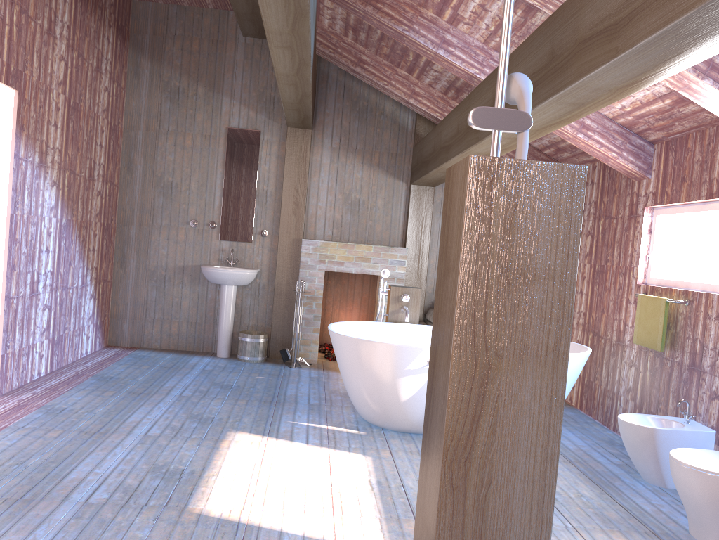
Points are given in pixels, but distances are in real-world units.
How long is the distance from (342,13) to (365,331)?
9.07 ft

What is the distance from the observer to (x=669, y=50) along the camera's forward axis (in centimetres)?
200

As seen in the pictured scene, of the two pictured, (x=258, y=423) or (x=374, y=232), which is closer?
(x=258, y=423)

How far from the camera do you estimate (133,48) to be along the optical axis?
6.52 meters

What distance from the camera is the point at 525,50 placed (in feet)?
10.3

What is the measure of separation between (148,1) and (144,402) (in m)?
4.29

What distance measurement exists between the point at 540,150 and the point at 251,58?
3157 millimetres

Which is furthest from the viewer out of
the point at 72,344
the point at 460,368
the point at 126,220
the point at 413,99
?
the point at 126,220

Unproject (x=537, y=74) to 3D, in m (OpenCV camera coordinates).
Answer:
(0.84, -0.91, 2.92)

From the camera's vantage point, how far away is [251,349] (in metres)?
6.33

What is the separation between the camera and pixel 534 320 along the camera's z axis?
4.38 ft

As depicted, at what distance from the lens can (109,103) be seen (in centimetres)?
610

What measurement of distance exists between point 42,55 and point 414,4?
278 cm

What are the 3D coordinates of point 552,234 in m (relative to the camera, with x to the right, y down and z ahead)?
(0.41, -0.08, 1.33)

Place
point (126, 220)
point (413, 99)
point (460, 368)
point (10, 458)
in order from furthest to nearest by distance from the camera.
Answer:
point (126, 220) → point (413, 99) → point (10, 458) → point (460, 368)

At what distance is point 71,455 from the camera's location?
340cm

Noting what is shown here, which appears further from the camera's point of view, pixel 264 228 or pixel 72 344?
pixel 264 228

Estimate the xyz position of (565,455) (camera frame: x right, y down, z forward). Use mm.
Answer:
(1369, 1233, 4135)

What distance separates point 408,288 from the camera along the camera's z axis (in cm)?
532

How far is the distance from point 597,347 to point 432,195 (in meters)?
2.40

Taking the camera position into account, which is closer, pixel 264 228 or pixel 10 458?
pixel 10 458

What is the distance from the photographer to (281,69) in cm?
438

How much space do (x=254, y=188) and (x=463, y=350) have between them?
18.3 ft
